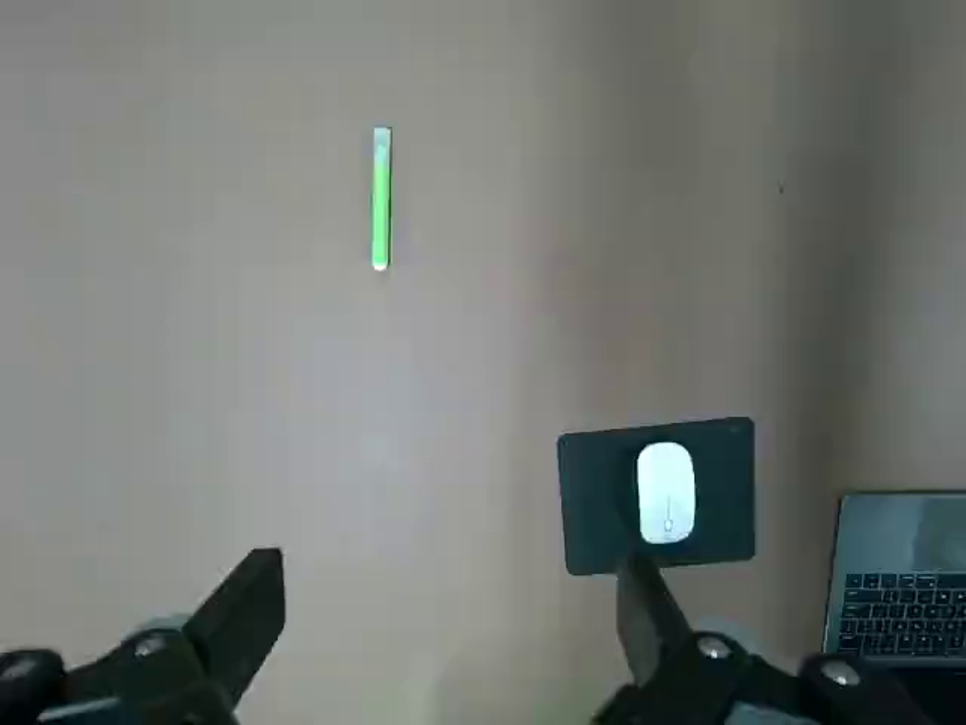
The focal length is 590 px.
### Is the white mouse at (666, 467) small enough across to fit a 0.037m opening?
No.

